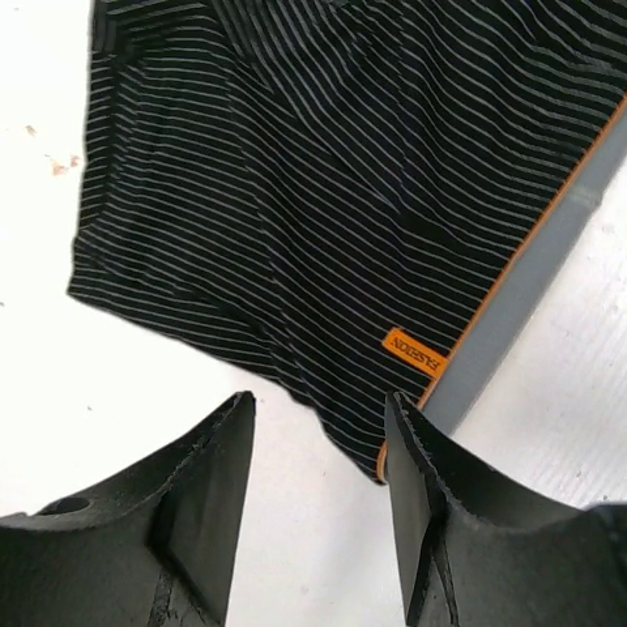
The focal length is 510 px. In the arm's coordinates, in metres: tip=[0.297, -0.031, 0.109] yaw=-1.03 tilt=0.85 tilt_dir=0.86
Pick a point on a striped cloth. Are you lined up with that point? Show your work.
Striped cloth: at (319, 175)
Spot straight below the gripper: (392, 364)
Offset right in the image: about -0.036 m
Offset up in the image: about 0.087 m
Image right, in the arm's axes = (cos(yaw), sin(yaw)) = (cos(-1.03), sin(-1.03)) = (0.515, -0.857)
Image up, in the arm's axes = (-sin(yaw), cos(yaw)) = (0.857, 0.515)
Move = offset right * image right + offset up * image up = -0.036 * (0.515, -0.857) + 0.087 * (0.857, 0.515) = (0.056, 0.076) m
Goal = tip + move = (0.297, -0.031) + (0.056, 0.076) = (0.353, 0.045) m
Length of the move = sqrt(0.056^2 + 0.076^2) = 0.094 m
Lined up (within 0.02 m)? 0.094 >= 0.02, so no
